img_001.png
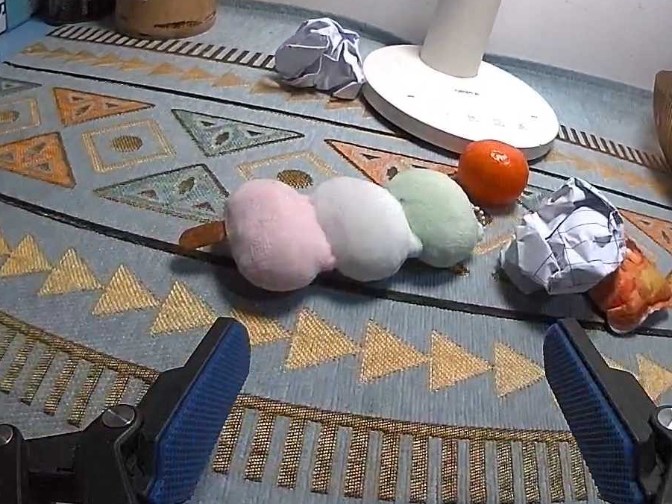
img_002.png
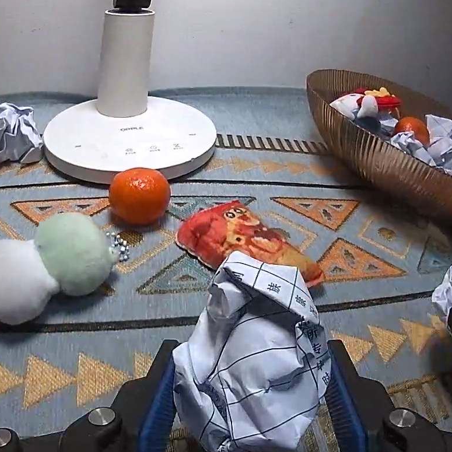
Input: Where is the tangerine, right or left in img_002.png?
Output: Left
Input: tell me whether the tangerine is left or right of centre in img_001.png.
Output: Right
